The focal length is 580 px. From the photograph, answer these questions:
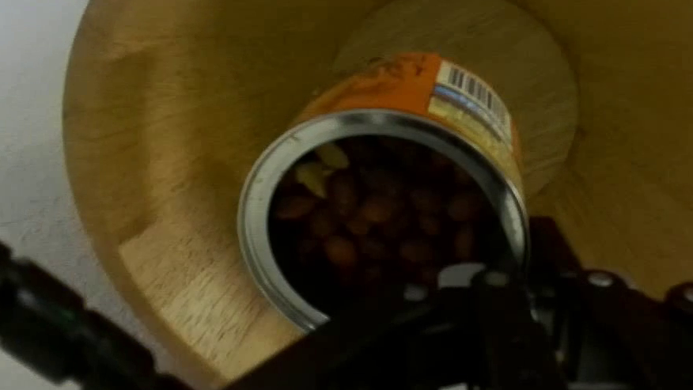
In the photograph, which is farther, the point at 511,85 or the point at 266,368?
the point at 511,85

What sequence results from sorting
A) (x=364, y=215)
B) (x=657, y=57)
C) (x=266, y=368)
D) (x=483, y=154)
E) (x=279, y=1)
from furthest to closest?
(x=279, y=1) → (x=657, y=57) → (x=364, y=215) → (x=483, y=154) → (x=266, y=368)

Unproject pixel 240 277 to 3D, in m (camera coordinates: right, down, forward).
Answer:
(-0.058, 0.046, 0.332)

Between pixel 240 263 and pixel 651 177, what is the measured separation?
223mm

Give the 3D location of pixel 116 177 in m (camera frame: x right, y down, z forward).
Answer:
(-0.101, -0.008, 0.269)

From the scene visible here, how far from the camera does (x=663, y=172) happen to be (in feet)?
0.88

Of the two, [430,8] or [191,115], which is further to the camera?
[430,8]

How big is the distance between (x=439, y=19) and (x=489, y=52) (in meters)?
0.03

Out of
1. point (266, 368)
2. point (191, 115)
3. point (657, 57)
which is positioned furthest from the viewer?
point (191, 115)

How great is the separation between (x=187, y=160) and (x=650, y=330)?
24.4 cm

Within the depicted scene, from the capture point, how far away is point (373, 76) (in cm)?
16.9

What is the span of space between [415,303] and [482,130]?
61 millimetres

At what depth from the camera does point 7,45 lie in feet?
2.01

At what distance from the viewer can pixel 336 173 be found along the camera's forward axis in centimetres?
17.9

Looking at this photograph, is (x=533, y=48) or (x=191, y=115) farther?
(x=533, y=48)

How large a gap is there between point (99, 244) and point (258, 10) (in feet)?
0.43

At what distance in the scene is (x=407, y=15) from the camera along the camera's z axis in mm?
325

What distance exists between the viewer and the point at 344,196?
0.590ft

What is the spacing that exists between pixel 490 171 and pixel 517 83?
20.4cm

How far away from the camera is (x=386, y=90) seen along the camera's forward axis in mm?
157

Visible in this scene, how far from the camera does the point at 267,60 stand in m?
0.30

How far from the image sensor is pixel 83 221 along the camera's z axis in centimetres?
27.8

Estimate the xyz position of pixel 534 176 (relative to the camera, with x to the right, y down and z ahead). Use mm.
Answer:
(120, -12, 361)
